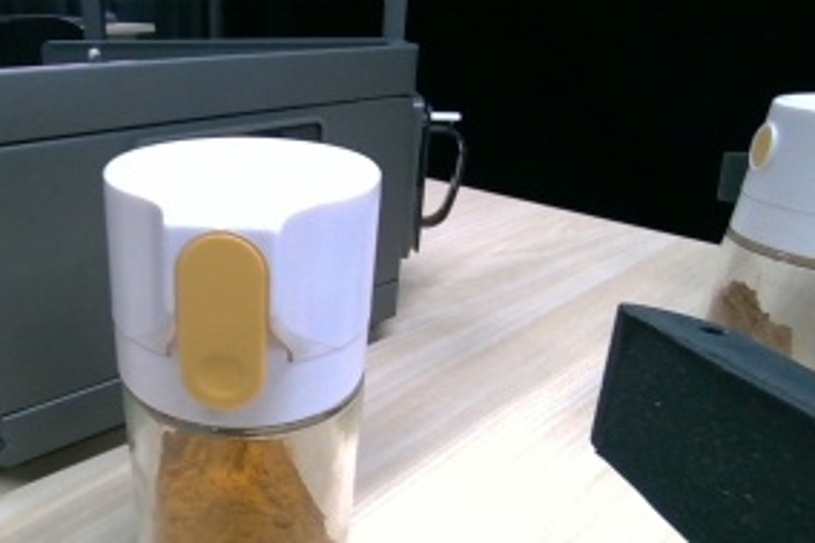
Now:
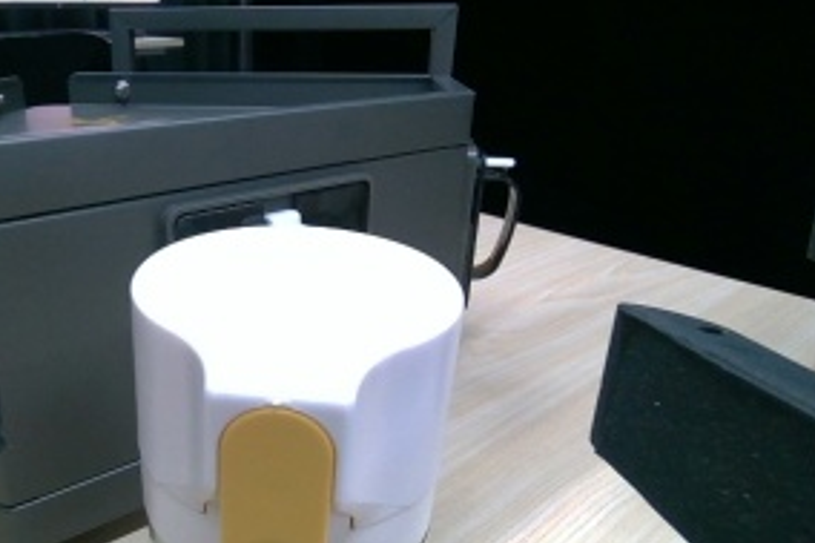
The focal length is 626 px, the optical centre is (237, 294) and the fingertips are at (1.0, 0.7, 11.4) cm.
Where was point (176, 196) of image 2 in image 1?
[147, 130]
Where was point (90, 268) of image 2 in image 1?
[71, 192]
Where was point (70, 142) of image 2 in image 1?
[51, 75]
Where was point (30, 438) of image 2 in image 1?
[19, 352]
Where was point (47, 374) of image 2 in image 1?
[32, 292]
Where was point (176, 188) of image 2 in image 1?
[147, 123]
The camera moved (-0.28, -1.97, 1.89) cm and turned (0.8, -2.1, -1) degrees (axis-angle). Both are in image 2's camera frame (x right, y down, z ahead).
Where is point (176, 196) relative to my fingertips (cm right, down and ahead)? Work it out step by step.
In image 1: (147, 130)
Lens distortion: small
Without the rotation = (147, 130) rotated by (-0.8, 2.1, 1) degrees = (173, 139)
Shift in y = 139 − 196 = -57 px
Pixels from centre = 139 − 294 = -155 px
Depth = (focal length × move down − pixels from centre × move ahead) / shift = (626 × (-1.97) − (-155) × 1.89) / (-57) = (-1233.22 − (-292.95)) / (-57) = -940.27 / (-57) = 16.5 cm
Right of the camera = (x − centre x) × depth / focal length = (176 − 237) × 16.5 / 626 = -1.6 cm
Down from the camera = (y − centre y) × depth / focal length = (196 − 294) × 16.5 / 626 = -2.6 cm
Offset = (right, down, depth) − fingertips = (-1.6, -2.6, 16.5) − (1.0, 0.7, 11.4) = (-2.6, -3.3, 5.1) cm
Between the fingers? no
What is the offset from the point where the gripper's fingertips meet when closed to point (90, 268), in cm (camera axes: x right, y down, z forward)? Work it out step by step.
In image 1: (71, 192)
Lens distortion: small
Without the rotation = (71, 192) rotated by (-0.8, 2.1, 1) degrees = (97, 199)
Shift in y = 199 − 268 = -69 px
Pixels from centre = 199 − 294 = -95 px
Depth = (focal length × move down − pixels from centre × move ahead) / shift = (626 × (-1.97) − (-95) × 1.89) / (-69) = (-1233.22 − (-179.55)) / (-69) = -1053.67 / (-69) = 15.3 cm
Right of the camera = (x − centre x) × depth / focal length = (90 − 237) × 15.3 / 626 = -3.6 cm
Down from the camera = (y − centre y) × depth / focal length = (268 − 294) × 15.3 / 626 = -0.6 cm
Offset = (right, down, depth) − fingertips = (-3.6, -0.6, 15.3) − (1.0, 0.7, 11.4) = (-4.6, -1.3, 3.9) cm
Between the fingers? no
